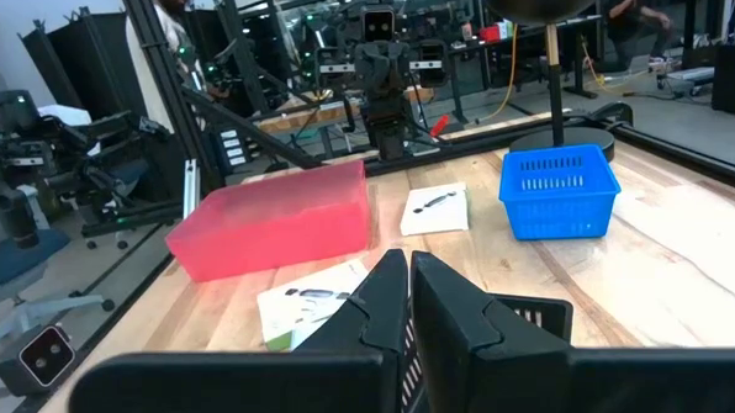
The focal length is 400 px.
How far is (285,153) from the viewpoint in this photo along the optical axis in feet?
2.439

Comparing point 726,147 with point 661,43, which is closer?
point 726,147

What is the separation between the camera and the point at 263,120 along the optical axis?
1.821m

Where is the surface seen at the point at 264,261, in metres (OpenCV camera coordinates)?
(-0.129, 0.069, 0.508)

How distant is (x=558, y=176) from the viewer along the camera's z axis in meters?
0.518

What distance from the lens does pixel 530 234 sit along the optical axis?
16.78 inches

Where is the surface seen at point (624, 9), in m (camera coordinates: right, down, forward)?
(2.539, -1.945, 3.837)

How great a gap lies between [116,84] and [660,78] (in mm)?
4823

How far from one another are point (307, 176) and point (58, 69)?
153.95 inches

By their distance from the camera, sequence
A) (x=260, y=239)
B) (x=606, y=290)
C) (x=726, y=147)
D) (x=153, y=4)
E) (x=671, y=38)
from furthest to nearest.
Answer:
(x=671, y=38) > (x=726, y=147) > (x=153, y=4) > (x=260, y=239) > (x=606, y=290)

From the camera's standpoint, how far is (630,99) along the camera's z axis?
3650 millimetres

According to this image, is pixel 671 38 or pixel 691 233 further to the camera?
pixel 671 38

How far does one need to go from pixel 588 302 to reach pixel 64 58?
170.50 inches

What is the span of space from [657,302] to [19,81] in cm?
482.7

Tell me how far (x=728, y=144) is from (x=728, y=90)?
700 mm

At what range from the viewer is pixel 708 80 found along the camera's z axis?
3.282 metres

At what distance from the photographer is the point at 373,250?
493mm

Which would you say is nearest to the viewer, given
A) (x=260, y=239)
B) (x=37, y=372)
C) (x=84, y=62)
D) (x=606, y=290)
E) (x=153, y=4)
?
(x=606, y=290)

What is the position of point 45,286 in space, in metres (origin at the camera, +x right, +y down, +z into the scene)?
(-2.196, 0.547, 2.769)

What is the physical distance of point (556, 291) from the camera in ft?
1.151

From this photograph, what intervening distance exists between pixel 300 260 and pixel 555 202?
302 millimetres

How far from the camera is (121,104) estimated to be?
3351 mm

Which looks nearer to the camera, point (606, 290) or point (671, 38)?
point (606, 290)
